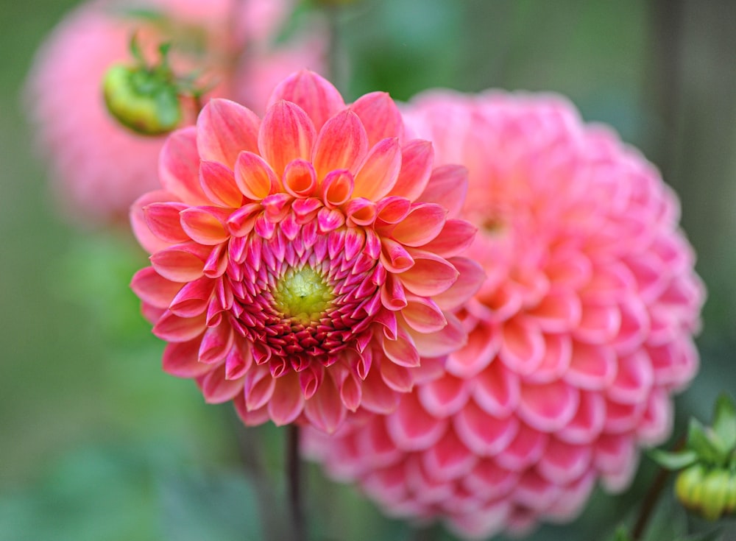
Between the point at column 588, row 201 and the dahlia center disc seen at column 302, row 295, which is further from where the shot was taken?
the point at column 588, row 201

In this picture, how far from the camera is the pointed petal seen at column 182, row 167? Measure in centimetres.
32.5 centimetres

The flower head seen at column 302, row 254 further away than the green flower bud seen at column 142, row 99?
no

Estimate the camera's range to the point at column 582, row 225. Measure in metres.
0.428 metres

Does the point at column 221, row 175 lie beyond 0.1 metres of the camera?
yes

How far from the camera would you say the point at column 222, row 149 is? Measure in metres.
0.321 metres

